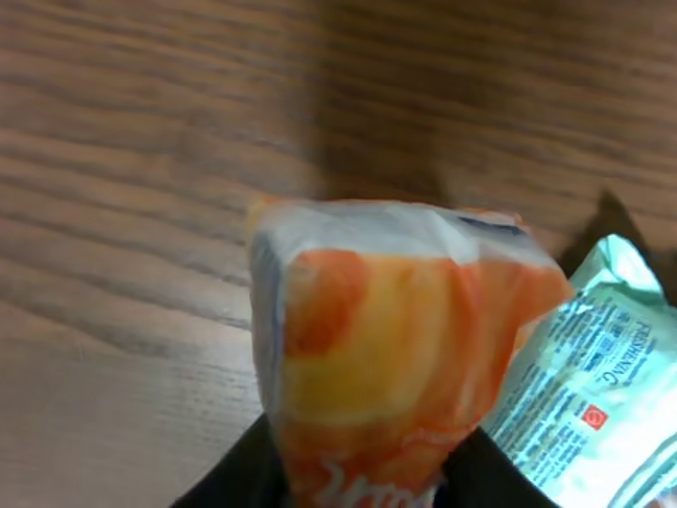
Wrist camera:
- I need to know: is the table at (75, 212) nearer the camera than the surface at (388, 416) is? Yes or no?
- No.
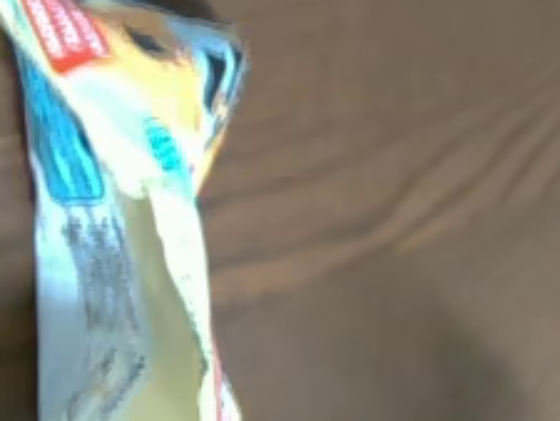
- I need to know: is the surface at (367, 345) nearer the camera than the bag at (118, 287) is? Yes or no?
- No.
